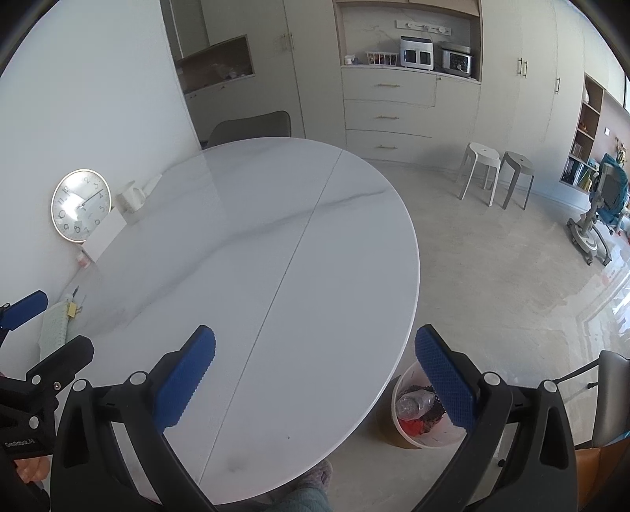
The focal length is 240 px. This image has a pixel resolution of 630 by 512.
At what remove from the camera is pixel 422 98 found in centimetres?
153.4

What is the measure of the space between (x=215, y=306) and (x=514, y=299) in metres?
1.53

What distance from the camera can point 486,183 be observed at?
1.69m

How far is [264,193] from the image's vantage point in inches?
25.34

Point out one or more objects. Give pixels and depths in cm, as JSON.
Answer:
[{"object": "bin", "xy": [423, 410], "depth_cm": 55.3}]

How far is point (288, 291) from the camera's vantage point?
426mm

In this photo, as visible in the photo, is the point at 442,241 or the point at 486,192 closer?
the point at 442,241

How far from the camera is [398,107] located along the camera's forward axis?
1675 millimetres

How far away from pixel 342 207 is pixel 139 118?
94.6cm

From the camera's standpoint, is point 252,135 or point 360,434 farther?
point 252,135

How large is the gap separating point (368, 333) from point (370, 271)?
0.396ft

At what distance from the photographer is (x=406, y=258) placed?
1.447ft

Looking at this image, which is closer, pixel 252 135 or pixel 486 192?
pixel 252 135

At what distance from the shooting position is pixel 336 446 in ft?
0.82

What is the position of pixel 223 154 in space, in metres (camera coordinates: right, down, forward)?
(-0.383, -0.439, 0.904)

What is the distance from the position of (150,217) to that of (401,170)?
6.568 feet

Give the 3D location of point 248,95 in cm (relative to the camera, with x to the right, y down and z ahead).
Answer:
(-63.0, -157.4, 189.1)

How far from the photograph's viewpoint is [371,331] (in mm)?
358
